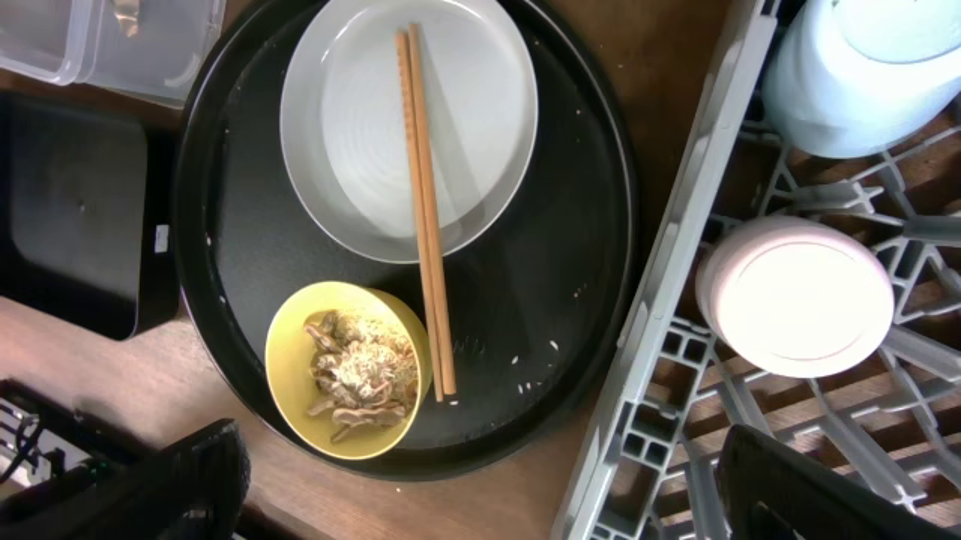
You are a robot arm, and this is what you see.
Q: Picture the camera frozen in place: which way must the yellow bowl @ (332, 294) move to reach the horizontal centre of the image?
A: right
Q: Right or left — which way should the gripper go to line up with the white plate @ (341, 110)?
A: left
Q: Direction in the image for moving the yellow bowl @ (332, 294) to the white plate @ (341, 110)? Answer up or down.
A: up
